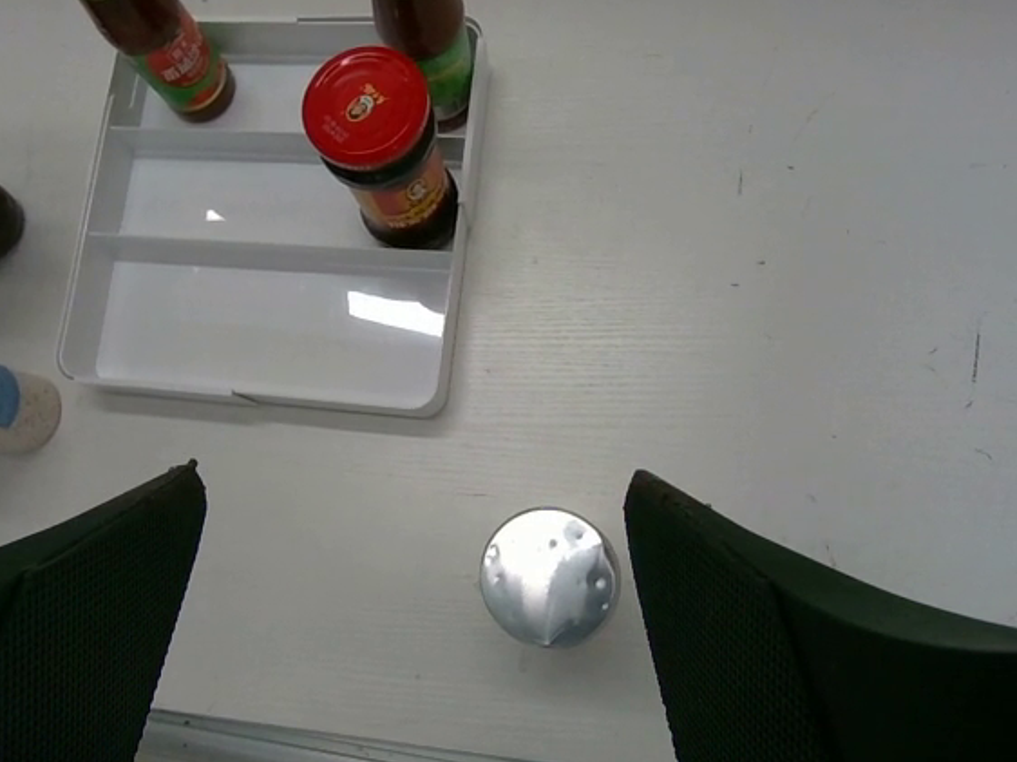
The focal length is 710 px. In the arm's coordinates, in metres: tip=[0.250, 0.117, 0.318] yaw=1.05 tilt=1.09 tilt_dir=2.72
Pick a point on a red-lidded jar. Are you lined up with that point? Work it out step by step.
Red-lidded jar: at (366, 109)
Where the gripper would land, going straight down: (499, 516)
Offset right in the picture ≈ -0.065 m
Offset up in the picture ≈ 0.205 m
Picture right, in the arm's axes = (cos(yaw), sin(yaw)) = (cos(1.05), sin(1.05)) = (0.498, 0.867)
Picture up, in the arm's axes = (-sin(yaw), cos(yaw)) = (-0.867, 0.498)
Move = offset right × picture right + offset up × picture up = -0.065 × (0.498, 0.867) + 0.205 × (-0.867, 0.498) = (-0.210, 0.046) m
New position = tip + move = (0.250, 0.117) + (-0.210, 0.046) = (0.040, 0.163) m
Distance to move = √((-0.210)² + 0.046²) = 0.215 m
Lined up (within 0.02 m)? 0.215 ≥ 0.02, so no
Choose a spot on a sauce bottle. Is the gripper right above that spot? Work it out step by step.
Sauce bottle: at (134, 6)
Where the gripper would land, going straight down: (499, 516)
Offset right in the picture ≈ -0.218 m
Offset up in the picture ≈ 0.305 m
Picture right, in the arm's axes = (cos(yaw), sin(yaw)) = (cos(1.05), sin(1.05)) = (0.498, 0.867)
Picture up, in the arm's axes = (-sin(yaw), cos(yaw)) = (-0.867, 0.498)
Move = offset right × picture right + offset up × picture up = -0.218 × (0.498, 0.867) + 0.305 × (-0.867, 0.498) = (-0.373, -0.037) m
New position = tip + move = (0.250, 0.117) + (-0.373, -0.037) = (-0.123, 0.080) m
Distance to move = √((-0.373)² + (-0.037)²) = 0.375 m
Lined up (within 0.02 m)? 0.375 ≥ 0.02, so no
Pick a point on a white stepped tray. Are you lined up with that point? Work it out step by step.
White stepped tray: at (234, 281)
Where the gripper would land, going straight down: (499, 516)
Offset right in the picture ≈ -0.203 m
Offset up in the picture ≈ 0.173 m
Picture right, in the arm's axes = (cos(yaw), sin(yaw)) = (cos(1.05), sin(1.05)) = (0.498, 0.867)
Picture up, in the arm's axes = (-sin(yaw), cos(yaw)) = (-0.867, 0.498)
Move = offset right × picture right + offset up × picture up = -0.203 × (0.498, 0.867) + 0.173 × (-0.867, 0.498) = (-0.251, -0.090) m
New position = tip + move = (0.250, 0.117) + (-0.251, -0.090) = (-0.001, 0.027) m
Distance to move = √((-0.251)² + (-0.090)²) = 0.267 m
Lined up (within 0.02 m)? 0.267 ≥ 0.02, so no
